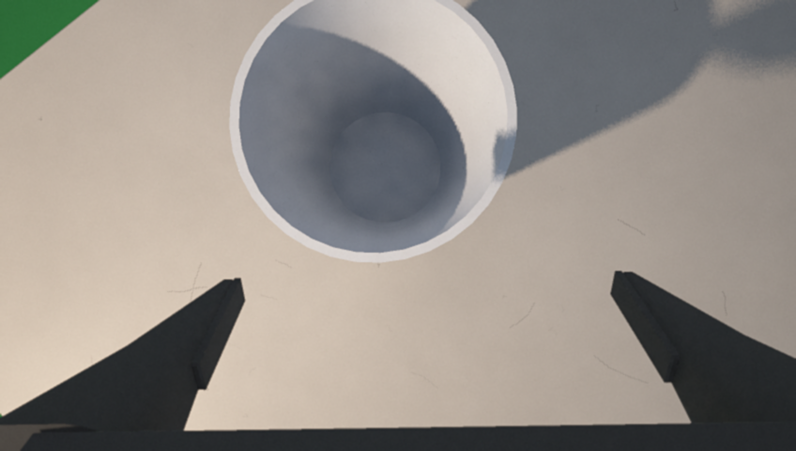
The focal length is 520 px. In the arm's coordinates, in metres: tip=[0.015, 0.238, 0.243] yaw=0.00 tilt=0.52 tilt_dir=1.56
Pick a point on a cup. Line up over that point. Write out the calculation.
Cup: pixel (373, 124)
Spot straight below the gripper: (413, 260)
Offset right in the image ≈ -0.020 m
Offset up in the image ≈ 0.071 m
Image right, in the arm's axes = (cos(yaw), sin(yaw)) = (cos(0.00), sin(0.00)) = (1.000, 0.000)
Image up, in the arm's axes = (-sin(yaw), cos(yaw)) = (0.000, 1.000)
Move = offset right × image right + offset up × image up = -0.020 × (1.000, 0.000) + 0.071 × (0.000, 1.000) = (-0.020, 0.071) m
Goal = tip + move = (0.015, 0.238) + (-0.020, 0.071) = (-0.005, 0.309) m
Distance to move = √((-0.020)² + 0.071²) = 0.074 m
Already lined up (within 0.02 m)? 0.074 ≥ 0.02, so no
